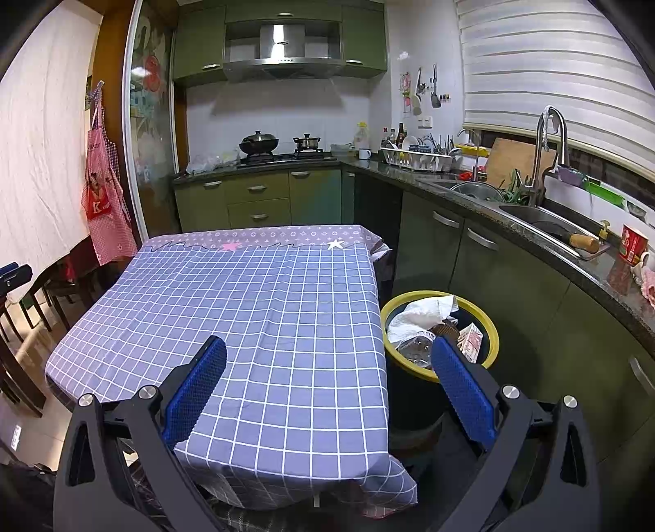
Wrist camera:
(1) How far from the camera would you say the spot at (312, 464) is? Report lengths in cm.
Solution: approximately 18.3 cm
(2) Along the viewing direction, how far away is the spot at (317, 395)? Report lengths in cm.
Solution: approximately 25.5 cm
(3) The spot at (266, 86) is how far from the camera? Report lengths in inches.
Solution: approximately 69.4 in
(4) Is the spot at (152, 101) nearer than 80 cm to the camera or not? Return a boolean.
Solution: false
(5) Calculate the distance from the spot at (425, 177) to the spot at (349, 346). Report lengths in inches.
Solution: approximately 41.8 in
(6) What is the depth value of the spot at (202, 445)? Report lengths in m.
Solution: approximately 0.189 m
